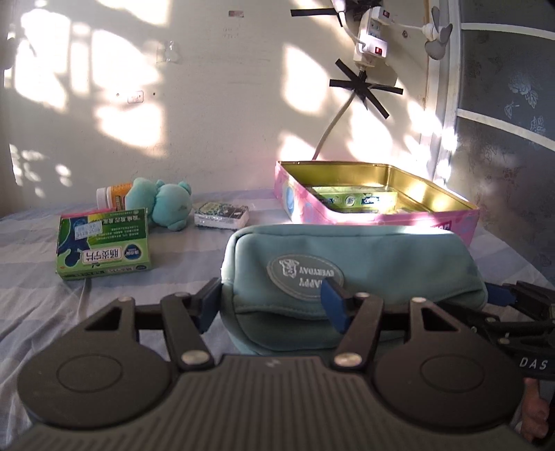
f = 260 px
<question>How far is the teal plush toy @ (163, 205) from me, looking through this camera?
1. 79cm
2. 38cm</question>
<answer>2</answer>
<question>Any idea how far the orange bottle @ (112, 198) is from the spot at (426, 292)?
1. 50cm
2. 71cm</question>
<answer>1</answer>
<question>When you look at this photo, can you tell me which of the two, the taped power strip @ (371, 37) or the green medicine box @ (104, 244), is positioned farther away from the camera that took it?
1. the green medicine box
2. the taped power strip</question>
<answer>2</answer>
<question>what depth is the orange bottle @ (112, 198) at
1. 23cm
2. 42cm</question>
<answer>2</answer>
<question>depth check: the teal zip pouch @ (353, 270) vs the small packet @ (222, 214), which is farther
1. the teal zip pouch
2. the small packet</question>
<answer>2</answer>
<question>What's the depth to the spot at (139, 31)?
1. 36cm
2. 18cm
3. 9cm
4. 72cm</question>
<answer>1</answer>
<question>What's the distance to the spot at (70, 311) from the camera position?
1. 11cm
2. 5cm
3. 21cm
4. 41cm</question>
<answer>3</answer>
